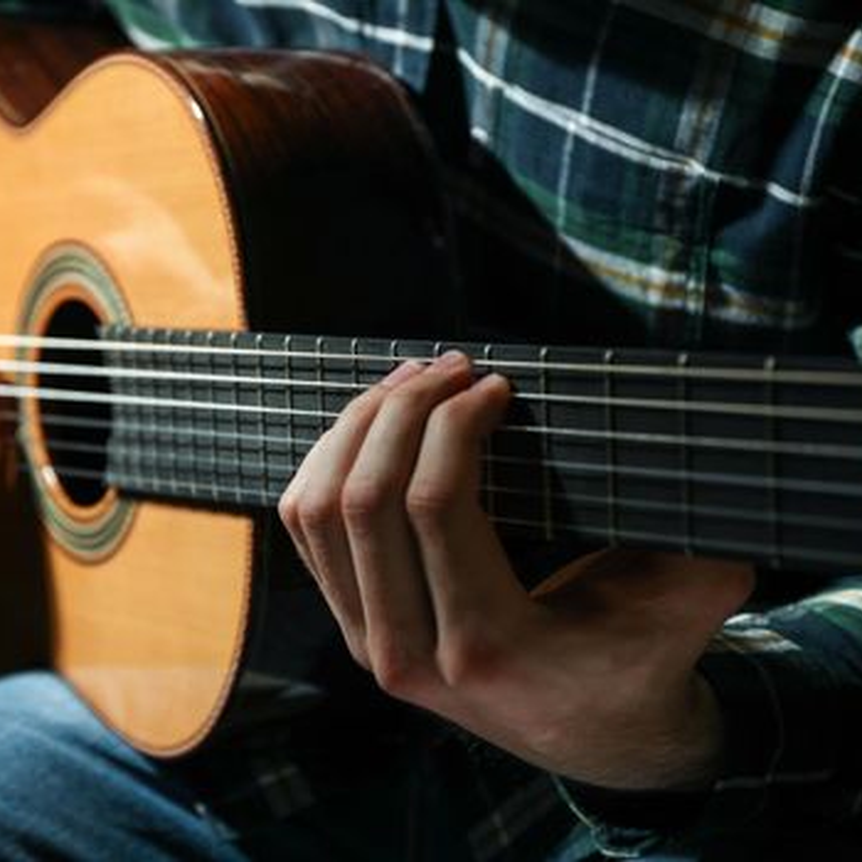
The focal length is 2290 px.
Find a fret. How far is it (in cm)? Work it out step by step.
Pixel: (772, 466)
Opposite edges: (769, 358), (777, 567)
Apparent size = √((777 - 769)² + (567 - 358)²) = 209 px
Physical size ≈ 5.2 cm
Depth = focal length · physical size / apparent size = 2290 · 5.2 / 209 = 57.0 cm
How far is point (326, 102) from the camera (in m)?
0.76
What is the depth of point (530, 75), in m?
0.76
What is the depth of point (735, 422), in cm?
57.5
